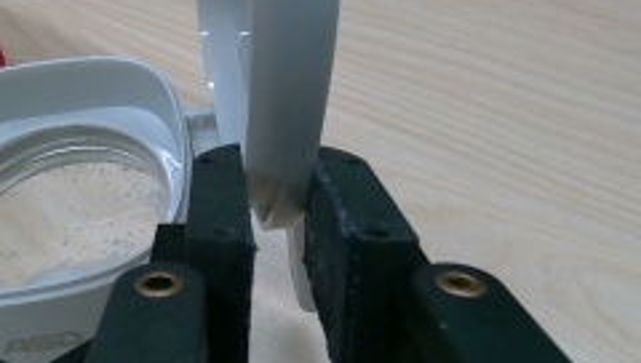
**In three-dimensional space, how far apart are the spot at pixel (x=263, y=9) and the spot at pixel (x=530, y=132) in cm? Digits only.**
23.9

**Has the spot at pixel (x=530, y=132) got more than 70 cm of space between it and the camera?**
No.

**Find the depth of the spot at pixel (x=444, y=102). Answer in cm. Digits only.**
30.3

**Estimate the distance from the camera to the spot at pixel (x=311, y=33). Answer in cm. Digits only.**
8.1

